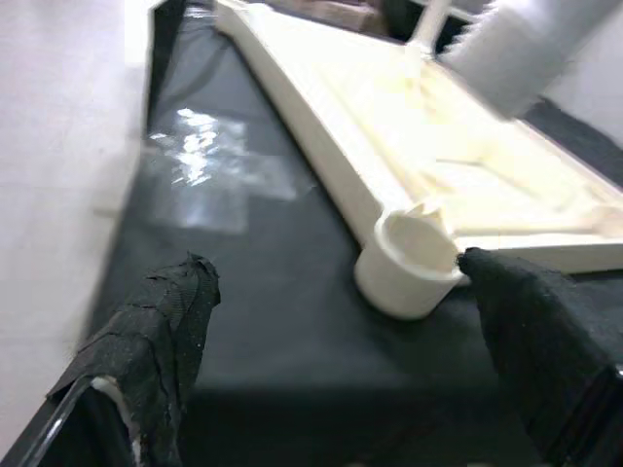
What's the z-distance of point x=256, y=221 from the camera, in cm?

24.1 centimeters

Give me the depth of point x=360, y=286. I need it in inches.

8.7 inches

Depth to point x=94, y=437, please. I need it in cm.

5.7 centimeters

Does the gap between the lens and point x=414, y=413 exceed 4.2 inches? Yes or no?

Yes

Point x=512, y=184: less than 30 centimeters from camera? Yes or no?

No

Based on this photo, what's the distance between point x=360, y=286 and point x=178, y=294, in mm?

154 millimeters

